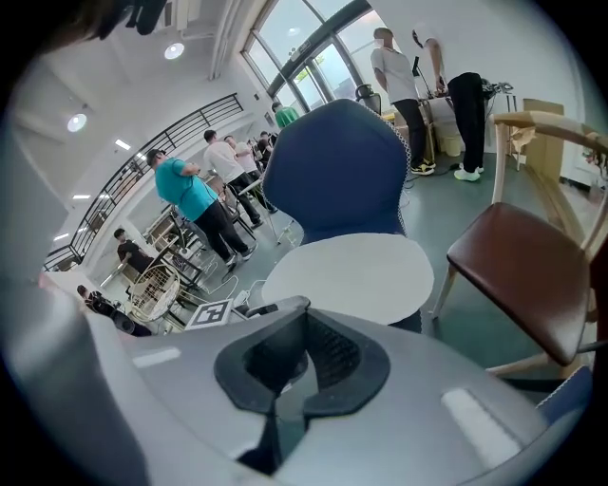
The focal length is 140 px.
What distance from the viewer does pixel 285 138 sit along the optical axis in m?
0.387

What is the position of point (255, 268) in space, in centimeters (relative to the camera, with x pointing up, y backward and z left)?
(-27.6, -136.2, 51.7)

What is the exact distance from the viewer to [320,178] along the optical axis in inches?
15.71

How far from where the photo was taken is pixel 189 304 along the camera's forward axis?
155.6 cm

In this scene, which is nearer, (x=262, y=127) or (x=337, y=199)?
(x=337, y=199)

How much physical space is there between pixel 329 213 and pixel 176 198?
151.1 cm

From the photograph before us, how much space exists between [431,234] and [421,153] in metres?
0.944

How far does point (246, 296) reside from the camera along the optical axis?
1086mm

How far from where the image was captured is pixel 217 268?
185.2 cm

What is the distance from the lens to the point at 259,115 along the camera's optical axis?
3258mm

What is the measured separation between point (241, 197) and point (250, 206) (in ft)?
0.596

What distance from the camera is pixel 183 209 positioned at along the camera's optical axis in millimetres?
1152

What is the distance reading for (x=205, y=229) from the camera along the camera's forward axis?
1.335 m

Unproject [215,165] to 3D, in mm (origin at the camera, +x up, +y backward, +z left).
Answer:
(1019, -1633, 1254)

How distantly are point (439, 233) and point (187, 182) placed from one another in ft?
6.646

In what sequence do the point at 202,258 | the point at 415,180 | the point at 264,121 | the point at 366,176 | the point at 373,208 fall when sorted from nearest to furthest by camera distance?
the point at 366,176 < the point at 373,208 < the point at 415,180 < the point at 202,258 < the point at 264,121

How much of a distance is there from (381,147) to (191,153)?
4.699 meters

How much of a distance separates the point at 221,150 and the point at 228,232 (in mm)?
1231

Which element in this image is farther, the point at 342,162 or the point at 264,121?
the point at 264,121

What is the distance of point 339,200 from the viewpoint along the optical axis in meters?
0.417

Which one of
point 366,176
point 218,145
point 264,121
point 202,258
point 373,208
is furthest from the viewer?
point 264,121

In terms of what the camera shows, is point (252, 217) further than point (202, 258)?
No

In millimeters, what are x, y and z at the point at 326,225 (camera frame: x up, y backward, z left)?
(52, -499, -67)
